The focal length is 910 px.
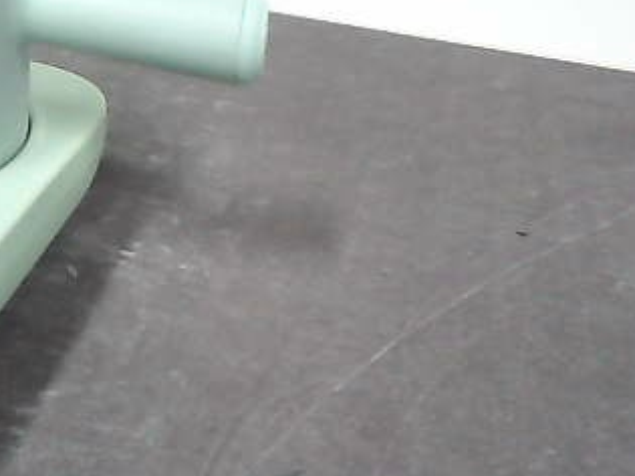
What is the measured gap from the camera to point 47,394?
303 millimetres

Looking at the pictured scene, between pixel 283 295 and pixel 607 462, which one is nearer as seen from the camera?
pixel 607 462

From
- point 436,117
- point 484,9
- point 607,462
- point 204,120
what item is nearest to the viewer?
point 607,462

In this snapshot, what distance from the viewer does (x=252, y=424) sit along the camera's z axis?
1.008 feet

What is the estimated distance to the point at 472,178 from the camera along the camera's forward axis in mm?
510

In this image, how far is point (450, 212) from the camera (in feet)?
1.546

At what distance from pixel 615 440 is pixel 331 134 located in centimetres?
26.2

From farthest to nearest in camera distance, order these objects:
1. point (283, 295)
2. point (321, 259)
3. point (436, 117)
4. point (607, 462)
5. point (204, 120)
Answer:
1. point (436, 117)
2. point (204, 120)
3. point (321, 259)
4. point (283, 295)
5. point (607, 462)

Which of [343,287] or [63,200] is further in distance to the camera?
[343,287]

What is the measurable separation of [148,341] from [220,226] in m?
0.097

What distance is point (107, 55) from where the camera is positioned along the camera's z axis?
313mm

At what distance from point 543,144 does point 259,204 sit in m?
0.211

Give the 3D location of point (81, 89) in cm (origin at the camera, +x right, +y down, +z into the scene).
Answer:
(-10.1, -6.3, 38.8)

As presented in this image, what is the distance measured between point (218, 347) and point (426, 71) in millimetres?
370

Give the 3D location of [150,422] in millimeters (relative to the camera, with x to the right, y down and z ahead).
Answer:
(-56, 62, 300)

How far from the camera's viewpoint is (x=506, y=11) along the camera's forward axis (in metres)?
0.711

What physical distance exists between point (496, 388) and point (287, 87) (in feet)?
0.978

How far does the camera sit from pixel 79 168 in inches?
13.75

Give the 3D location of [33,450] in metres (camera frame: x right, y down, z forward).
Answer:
(-0.090, 0.067, 0.279)

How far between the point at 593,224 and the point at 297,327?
0.646 ft

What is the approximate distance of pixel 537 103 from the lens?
0.630 metres

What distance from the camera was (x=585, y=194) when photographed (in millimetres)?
513
